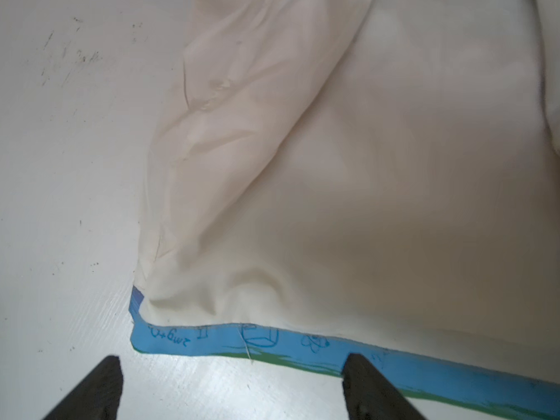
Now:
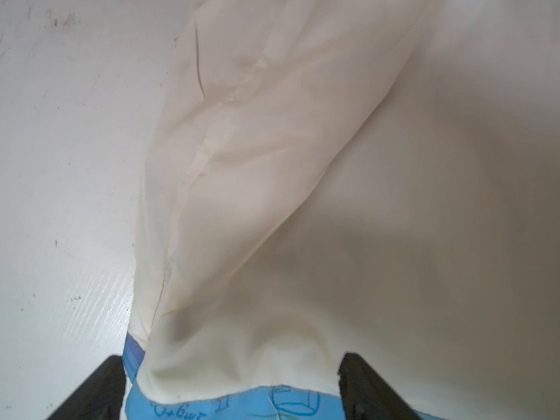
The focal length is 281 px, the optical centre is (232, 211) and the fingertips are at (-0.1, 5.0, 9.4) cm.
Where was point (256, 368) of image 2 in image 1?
[228, 306]
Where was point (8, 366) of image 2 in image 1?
[41, 319]
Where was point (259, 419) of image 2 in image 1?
[232, 350]
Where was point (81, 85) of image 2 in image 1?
[101, 104]
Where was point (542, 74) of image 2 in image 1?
[435, 85]
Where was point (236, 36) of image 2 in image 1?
[212, 67]
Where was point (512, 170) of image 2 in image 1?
[415, 152]
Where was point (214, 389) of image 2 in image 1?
[196, 319]
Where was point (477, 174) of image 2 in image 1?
[390, 156]
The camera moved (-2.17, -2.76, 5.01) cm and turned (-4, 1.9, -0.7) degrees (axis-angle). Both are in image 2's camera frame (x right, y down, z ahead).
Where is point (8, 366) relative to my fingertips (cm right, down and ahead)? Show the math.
Match in image 1: (41, 319)
Lens distortion: small
With the camera's turn undone = (41, 319) rotated by (4, -1.9, 0.7) degrees = (31, 297)
Parallax in y = 297 - 366 = -69 px
Pixels from centre = 297 - 211 = 86 px
Depth = (focal length * move down - pixels from centre * move ahead) / parallax = (281 * (-2.76) - 86 * 5.01) / (-69) = (-775.56 - 430.86) / (-69) = -1206.42 / (-69) = 17.5 cm
Right of the camera: about -14.1 cm
Down from the camera: about 9.1 cm
Offset = (right, down, depth) - fingertips = (-14.1, 9.1, 17.5) - (-0.1, 5.0, 9.4) = (-14.0, 4.1, 8.1) cm
Is that point where the fingertips would close? no
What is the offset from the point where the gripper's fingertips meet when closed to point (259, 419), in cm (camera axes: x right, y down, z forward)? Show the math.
Match in image 1: (232, 350)
Lens distortion: small
With the camera's turn undone = (232, 350) rotated by (4, -1.9, 0.7) degrees = (221, 326)
Parallax in y = 326 - 419 = -93 px
Pixels from centre = 326 - 211 = 115 px
Depth = (focal length * move down - pixels from centre * move ahead) / parallax = (281 * (-2.76) - 115 * 5.01) / (-93) = (-775.56 - 576.15) / (-93) = -1351.71 / (-93) = 14.5 cm
Right of the camera: about 1.4 cm
Down from the camera: about 10.1 cm
Offset = (right, down, depth) - fingertips = (1.4, 10.1, 14.5) - (-0.1, 5.0, 9.4) = (1.5, 5.1, 5.1) cm
Is that point where the fingertips would close? no
